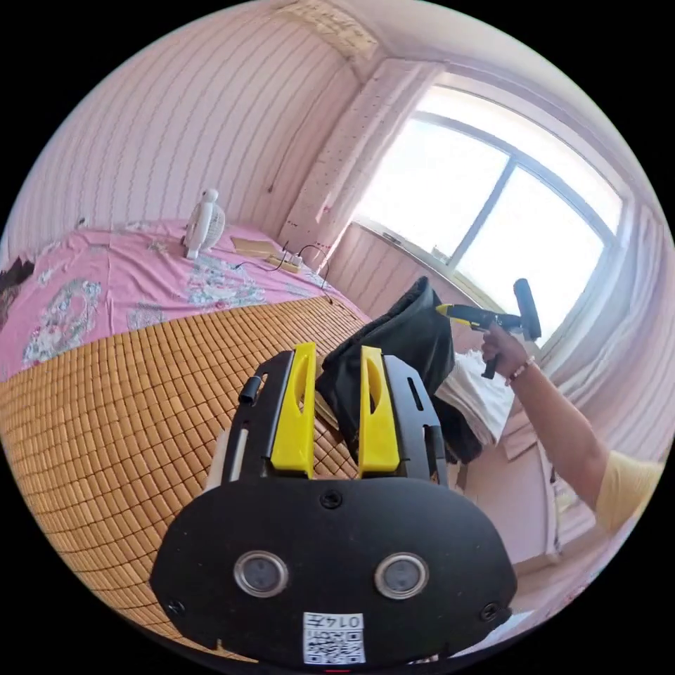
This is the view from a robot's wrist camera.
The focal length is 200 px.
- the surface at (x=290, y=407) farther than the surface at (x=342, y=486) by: 3.0 centimeters.
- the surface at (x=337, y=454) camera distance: 39.6 centimeters.
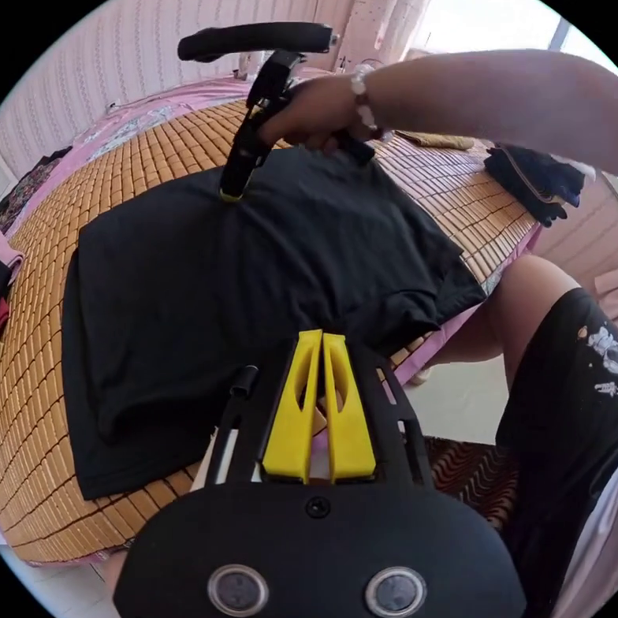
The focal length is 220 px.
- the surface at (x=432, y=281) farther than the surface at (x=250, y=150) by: 3.3 centimeters.
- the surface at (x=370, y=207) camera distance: 24.6 centimeters.
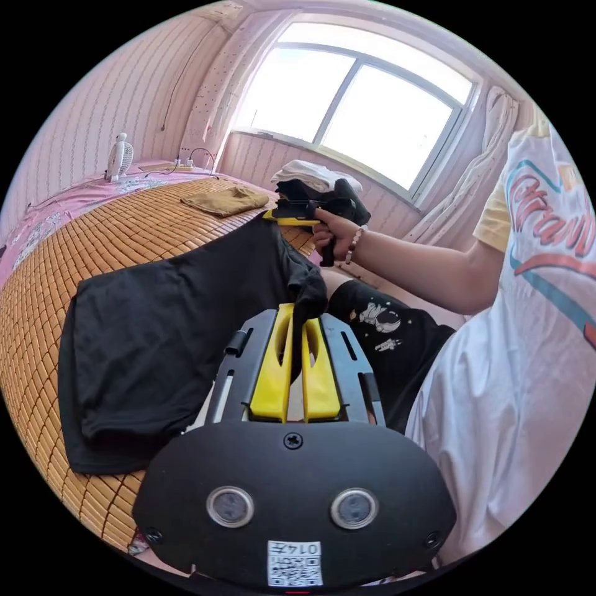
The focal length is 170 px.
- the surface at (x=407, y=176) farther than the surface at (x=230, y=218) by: 50.7 centimeters.
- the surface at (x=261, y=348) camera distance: 8.5 centimeters.
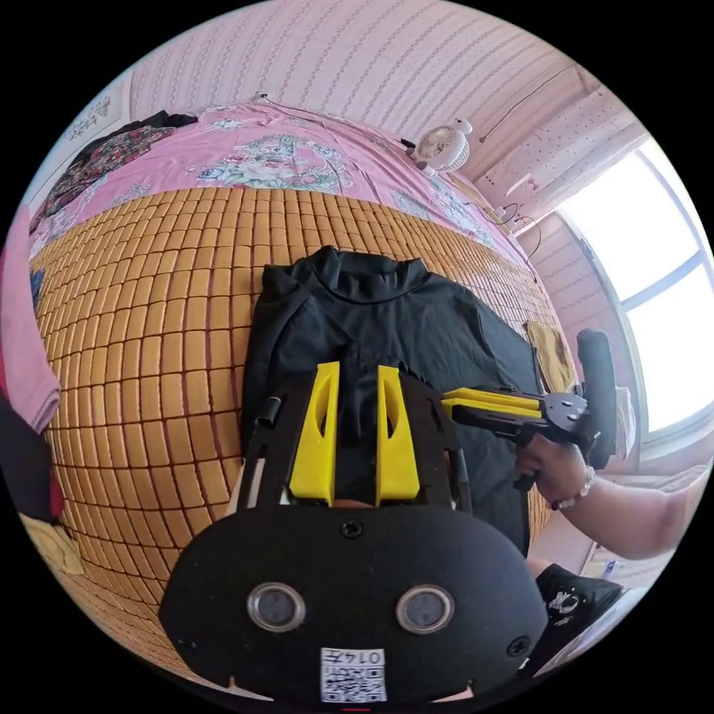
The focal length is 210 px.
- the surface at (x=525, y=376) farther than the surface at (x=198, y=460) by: 22.7 centimeters.
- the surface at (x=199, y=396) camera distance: 14.7 centimeters.
